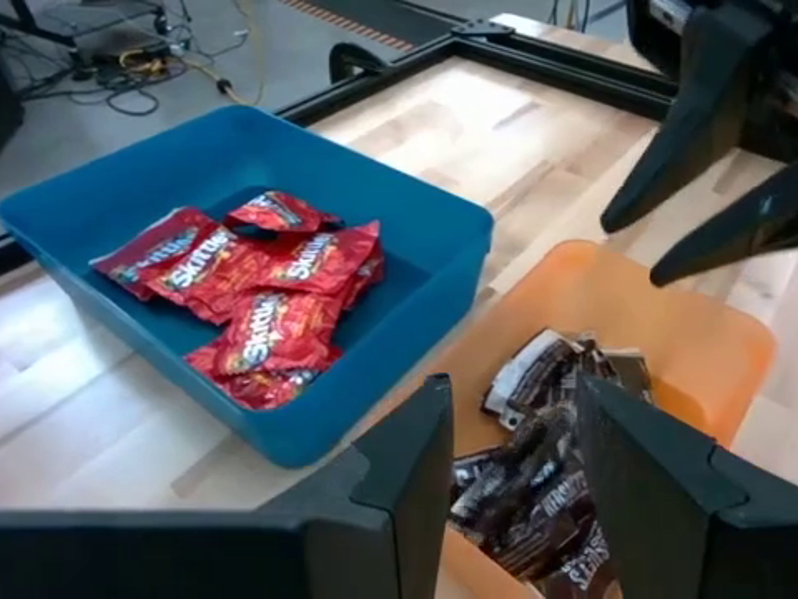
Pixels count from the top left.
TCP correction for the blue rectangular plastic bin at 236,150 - 200 millimetres left, 24 millimetres up
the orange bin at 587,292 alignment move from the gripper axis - 62 millimetres right, 51 millimetres down
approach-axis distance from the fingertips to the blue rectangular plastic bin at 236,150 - 355 millimetres
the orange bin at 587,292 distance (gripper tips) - 233 millimetres
